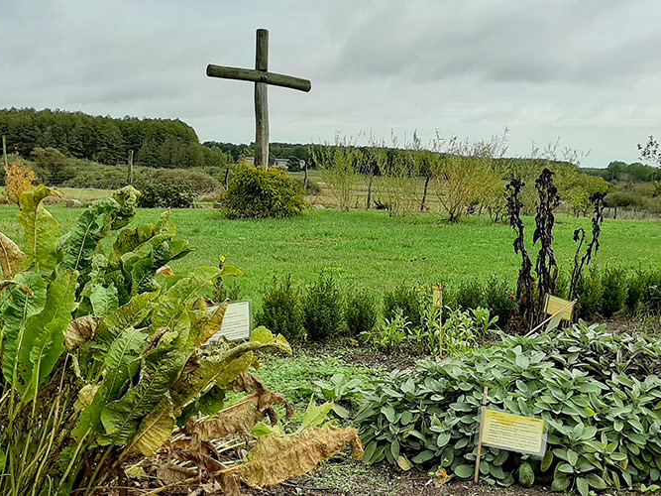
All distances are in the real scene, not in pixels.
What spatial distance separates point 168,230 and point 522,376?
1.55m

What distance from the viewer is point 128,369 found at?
1.59 metres

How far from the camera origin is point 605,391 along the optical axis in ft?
9.51

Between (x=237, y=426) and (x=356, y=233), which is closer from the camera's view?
(x=237, y=426)

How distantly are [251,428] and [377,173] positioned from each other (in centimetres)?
1466

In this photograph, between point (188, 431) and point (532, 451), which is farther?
point (532, 451)

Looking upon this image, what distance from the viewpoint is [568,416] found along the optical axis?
104 inches

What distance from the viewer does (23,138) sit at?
15.8 meters

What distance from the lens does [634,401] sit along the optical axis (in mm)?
2669

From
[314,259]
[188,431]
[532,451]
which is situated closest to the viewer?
[188,431]

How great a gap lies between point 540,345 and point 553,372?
0.39m

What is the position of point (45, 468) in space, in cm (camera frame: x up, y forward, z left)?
(-54, 172, 70)

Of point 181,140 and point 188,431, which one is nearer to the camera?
point 188,431

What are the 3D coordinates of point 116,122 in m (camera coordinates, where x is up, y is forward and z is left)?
(3.33, 18.63, 5.68)

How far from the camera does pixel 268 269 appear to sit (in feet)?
25.0

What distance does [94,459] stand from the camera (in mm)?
1756

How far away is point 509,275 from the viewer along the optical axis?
781cm

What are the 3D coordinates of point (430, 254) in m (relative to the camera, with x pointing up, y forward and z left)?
(-0.09, 9.42, -1.37)

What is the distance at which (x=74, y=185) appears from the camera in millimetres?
16244

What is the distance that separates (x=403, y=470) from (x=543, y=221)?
242cm

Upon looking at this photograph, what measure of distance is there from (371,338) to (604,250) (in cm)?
719

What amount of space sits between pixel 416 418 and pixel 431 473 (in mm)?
230

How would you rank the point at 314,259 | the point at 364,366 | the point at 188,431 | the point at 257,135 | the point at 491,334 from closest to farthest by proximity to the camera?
the point at 188,431 → the point at 364,366 → the point at 491,334 → the point at 314,259 → the point at 257,135
